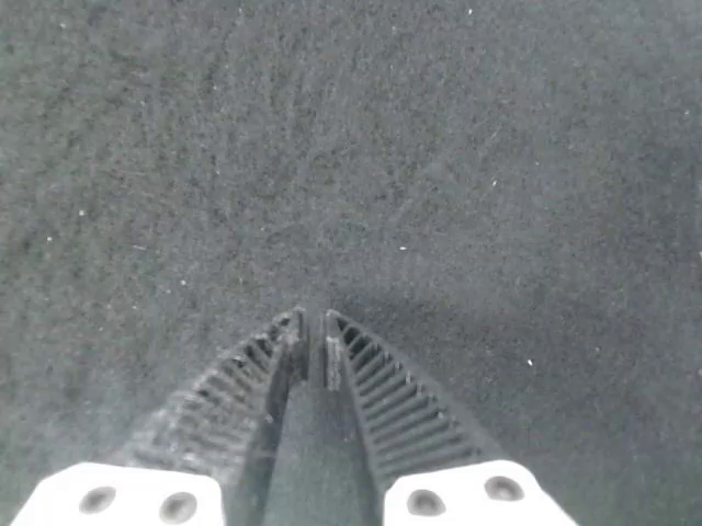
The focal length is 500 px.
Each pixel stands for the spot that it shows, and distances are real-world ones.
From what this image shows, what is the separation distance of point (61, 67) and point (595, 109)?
0.496 ft

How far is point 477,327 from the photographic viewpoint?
138mm

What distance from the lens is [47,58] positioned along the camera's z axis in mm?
139

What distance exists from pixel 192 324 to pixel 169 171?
0.043 meters

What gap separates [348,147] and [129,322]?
7.7cm

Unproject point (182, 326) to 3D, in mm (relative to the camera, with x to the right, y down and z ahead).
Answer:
(-44, 19, 136)

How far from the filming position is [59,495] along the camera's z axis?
7.2cm

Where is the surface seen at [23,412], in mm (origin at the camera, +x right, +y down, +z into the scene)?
(-85, 42, 132)

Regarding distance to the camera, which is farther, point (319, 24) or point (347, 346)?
point (319, 24)

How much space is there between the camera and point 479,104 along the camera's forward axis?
143 mm

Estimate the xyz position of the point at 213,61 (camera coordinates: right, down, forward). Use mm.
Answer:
(-37, -55, 141)

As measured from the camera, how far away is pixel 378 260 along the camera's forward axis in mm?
139

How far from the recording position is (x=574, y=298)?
140mm

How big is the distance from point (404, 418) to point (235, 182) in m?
0.080

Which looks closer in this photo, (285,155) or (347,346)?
(347,346)

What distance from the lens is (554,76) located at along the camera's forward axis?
0.472ft

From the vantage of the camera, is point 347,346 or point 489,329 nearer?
point 347,346

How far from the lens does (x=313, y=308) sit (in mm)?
137

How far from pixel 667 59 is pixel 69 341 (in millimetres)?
187

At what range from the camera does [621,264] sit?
5.54 inches

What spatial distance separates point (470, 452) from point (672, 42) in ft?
0.448
